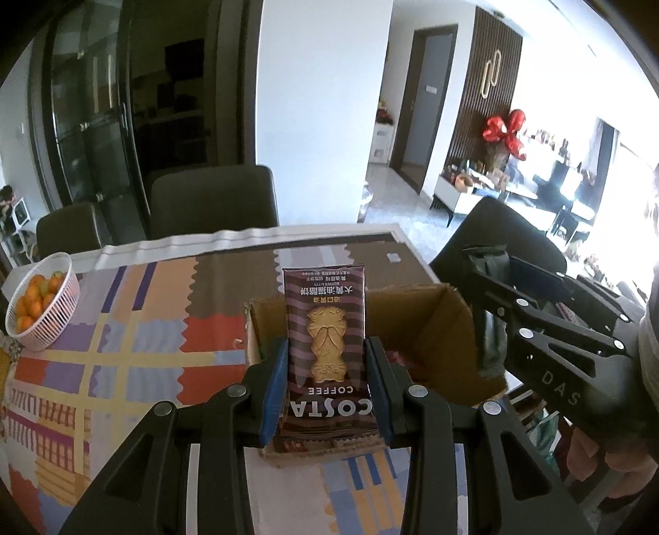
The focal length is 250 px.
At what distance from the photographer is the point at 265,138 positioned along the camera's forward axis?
1067 millimetres

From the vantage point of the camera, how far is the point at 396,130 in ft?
9.447

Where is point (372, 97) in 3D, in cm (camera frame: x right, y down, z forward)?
(23.1, -90.8, 100.5)

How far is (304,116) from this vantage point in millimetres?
1027

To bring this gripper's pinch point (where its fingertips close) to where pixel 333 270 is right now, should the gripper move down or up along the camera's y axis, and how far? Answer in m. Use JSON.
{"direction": "up", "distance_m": 0.039}

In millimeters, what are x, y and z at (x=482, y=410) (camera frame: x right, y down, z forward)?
(50, 42, 62)

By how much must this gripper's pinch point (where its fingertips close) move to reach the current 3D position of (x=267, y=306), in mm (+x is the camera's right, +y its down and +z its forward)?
(-57, -9, 108)

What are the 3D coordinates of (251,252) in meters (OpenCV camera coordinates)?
(-0.159, -0.059, 0.518)

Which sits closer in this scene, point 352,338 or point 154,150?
point 352,338

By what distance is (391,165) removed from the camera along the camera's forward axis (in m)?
3.229

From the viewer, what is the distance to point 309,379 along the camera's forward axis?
11.2 centimetres

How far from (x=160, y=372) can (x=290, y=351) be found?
0.315 metres

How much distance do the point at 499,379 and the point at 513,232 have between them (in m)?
0.589

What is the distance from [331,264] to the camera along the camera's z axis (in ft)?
1.682

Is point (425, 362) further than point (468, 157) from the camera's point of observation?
No

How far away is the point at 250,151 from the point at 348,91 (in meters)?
0.569

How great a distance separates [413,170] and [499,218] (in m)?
2.887

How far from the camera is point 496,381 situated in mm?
199

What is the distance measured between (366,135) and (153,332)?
49.97 inches

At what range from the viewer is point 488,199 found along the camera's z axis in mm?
647

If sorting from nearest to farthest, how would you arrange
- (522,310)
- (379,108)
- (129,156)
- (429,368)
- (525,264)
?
(522,310), (525,264), (429,368), (129,156), (379,108)

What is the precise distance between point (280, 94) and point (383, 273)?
99.2cm

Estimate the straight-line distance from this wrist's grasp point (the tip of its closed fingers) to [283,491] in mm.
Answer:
237

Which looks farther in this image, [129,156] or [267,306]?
[129,156]

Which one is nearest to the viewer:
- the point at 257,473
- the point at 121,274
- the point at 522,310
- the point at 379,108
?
the point at 522,310

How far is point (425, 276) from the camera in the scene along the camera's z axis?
1.689ft

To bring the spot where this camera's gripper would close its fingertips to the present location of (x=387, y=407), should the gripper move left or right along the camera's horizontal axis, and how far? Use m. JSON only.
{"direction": "right", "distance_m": 0.020}
